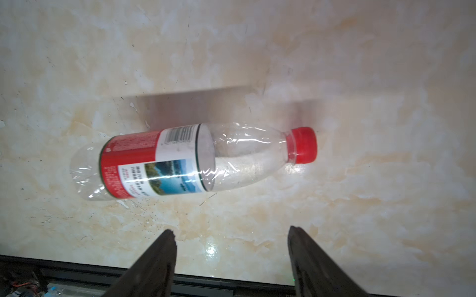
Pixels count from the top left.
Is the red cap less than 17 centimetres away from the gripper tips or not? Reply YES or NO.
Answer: YES
